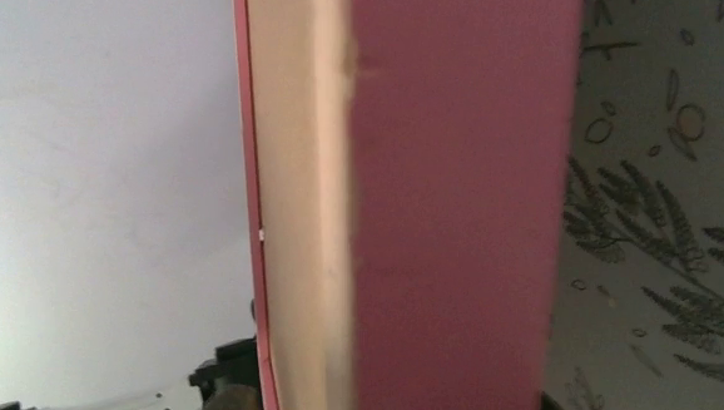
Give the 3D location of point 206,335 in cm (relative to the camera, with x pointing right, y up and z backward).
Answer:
(-26.7, -22.3, -90.5)

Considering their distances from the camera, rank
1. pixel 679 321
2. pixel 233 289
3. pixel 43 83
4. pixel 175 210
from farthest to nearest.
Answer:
1. pixel 233 289
2. pixel 175 210
3. pixel 43 83
4. pixel 679 321

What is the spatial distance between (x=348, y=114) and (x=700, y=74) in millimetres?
69

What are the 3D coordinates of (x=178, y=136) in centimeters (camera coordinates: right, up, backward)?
(-27.1, 10.1, -78.9)

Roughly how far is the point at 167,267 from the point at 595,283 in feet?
2.666

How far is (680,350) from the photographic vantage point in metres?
0.106

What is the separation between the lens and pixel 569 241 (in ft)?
0.437

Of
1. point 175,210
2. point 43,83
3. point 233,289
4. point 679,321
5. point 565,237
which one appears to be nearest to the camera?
point 679,321

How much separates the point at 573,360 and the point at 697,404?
4.0cm

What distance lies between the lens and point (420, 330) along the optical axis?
56 millimetres

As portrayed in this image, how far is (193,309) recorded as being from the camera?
2.907ft

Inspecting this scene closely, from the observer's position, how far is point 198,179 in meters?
0.818

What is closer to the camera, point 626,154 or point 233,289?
point 626,154

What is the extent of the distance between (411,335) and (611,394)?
0.100 m

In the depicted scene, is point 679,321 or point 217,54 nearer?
point 679,321

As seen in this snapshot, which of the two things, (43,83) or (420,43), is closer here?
(420,43)

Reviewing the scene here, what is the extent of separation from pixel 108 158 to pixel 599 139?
0.780 m

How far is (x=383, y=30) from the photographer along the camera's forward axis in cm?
4.8

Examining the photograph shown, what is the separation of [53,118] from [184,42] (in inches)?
8.25

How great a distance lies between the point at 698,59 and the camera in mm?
88

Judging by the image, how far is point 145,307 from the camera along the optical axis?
86.0 cm

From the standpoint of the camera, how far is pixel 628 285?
0.382ft

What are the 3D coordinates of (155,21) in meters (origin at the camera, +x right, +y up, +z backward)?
(-0.282, 0.249, -0.733)
